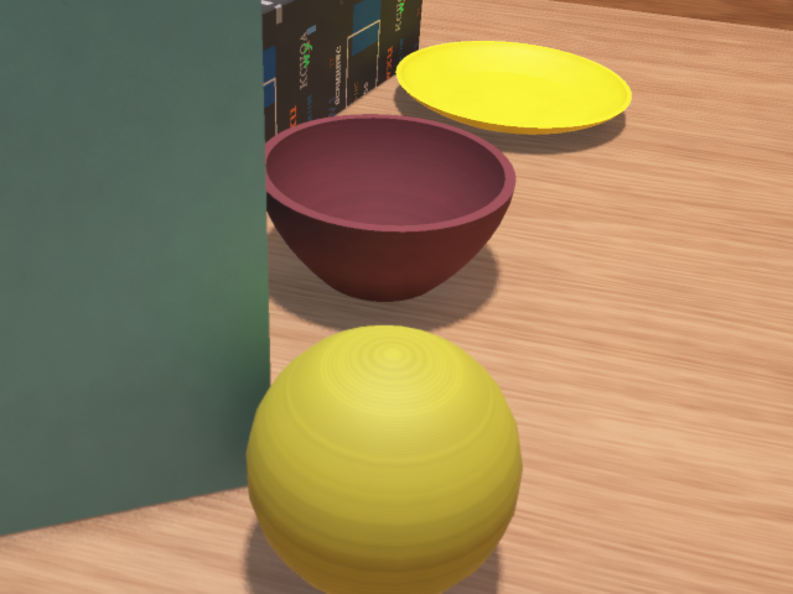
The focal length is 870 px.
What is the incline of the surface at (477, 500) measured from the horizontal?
around 64 degrees
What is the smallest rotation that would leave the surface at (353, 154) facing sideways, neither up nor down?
around 21 degrees
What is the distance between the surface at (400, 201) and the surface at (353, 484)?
around 20.2 cm
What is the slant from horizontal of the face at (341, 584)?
around 77 degrees
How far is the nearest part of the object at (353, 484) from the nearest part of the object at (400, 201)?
around 6.0 cm
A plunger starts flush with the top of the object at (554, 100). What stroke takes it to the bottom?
around 1.2 cm
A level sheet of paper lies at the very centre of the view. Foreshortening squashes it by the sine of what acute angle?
around 34 degrees
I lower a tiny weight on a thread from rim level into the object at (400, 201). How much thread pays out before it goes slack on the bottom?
around 4.0 cm
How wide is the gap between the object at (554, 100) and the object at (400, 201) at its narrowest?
around 8.0 cm
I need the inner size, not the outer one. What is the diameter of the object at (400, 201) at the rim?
around 8.8 cm
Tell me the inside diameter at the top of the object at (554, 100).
around 12.5 cm
